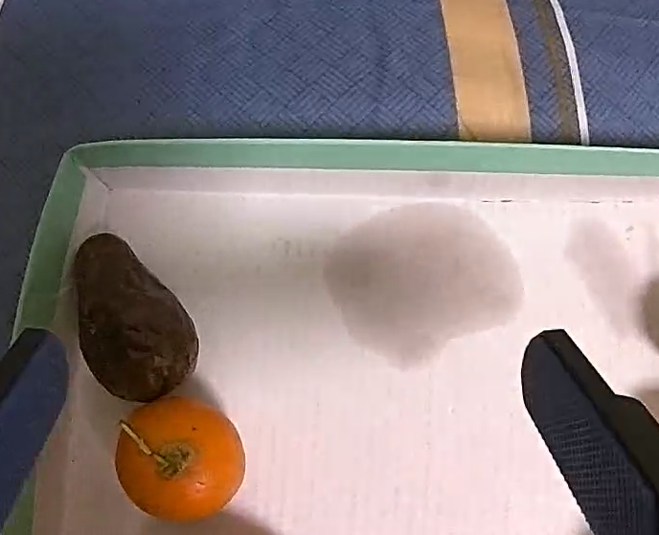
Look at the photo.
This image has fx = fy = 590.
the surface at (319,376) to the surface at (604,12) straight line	17 centimetres
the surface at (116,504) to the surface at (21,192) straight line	12 centimetres
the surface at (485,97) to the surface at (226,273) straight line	10 centimetres
